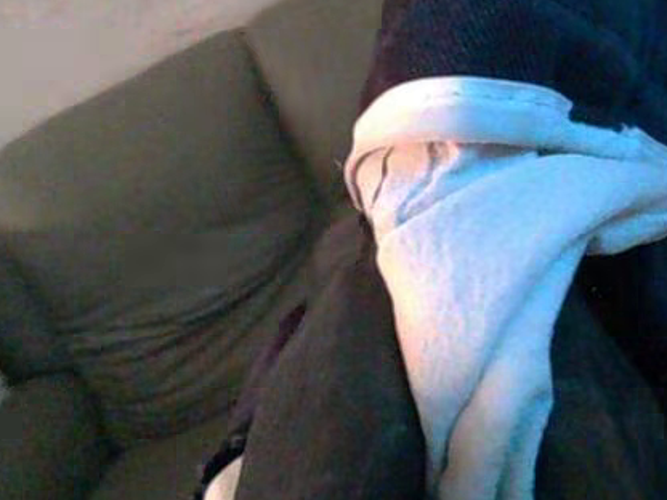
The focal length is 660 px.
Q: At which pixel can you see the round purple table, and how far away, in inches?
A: There isn't a round purple table in this view.
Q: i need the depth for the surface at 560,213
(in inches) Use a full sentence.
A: Measured from the camera, the surface at 560,213 is 2.7 inches away.
